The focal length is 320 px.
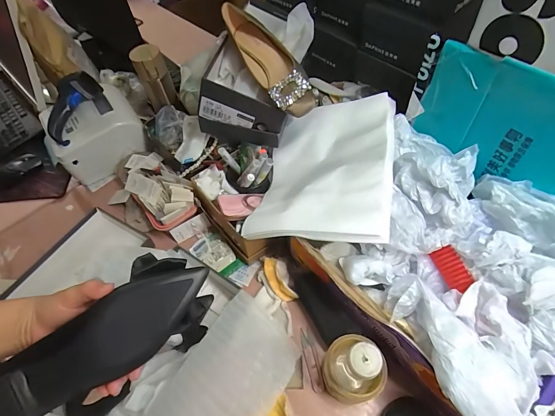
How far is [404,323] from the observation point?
1.423ft

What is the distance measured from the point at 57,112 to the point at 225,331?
0.564m

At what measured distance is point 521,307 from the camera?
44.0cm

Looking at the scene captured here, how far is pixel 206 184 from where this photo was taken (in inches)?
25.35

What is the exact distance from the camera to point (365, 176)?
1.724 ft

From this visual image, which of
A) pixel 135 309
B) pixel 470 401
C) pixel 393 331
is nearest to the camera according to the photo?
pixel 135 309

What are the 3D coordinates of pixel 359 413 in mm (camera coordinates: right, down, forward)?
(129, 325, 507)

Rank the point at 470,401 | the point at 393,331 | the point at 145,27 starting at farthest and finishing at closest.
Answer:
the point at 145,27
the point at 393,331
the point at 470,401

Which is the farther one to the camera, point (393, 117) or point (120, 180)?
point (120, 180)

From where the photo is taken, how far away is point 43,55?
0.696m

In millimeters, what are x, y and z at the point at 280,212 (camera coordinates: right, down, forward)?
(5, 7, 540)

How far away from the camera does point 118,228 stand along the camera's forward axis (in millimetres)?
687

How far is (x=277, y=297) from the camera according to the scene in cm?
59.8

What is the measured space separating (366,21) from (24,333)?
0.790 meters

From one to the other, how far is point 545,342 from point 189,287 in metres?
0.447

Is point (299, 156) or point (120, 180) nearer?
point (299, 156)

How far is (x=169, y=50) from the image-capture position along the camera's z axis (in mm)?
1270

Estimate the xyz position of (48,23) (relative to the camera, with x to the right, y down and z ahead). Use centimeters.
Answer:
(-54.9, -44.2, 76.8)

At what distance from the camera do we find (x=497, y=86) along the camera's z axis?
0.440 m

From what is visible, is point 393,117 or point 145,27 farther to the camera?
point 145,27

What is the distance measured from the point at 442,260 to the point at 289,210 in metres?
0.250

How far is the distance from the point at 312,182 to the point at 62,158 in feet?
1.785

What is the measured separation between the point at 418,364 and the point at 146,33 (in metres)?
1.331
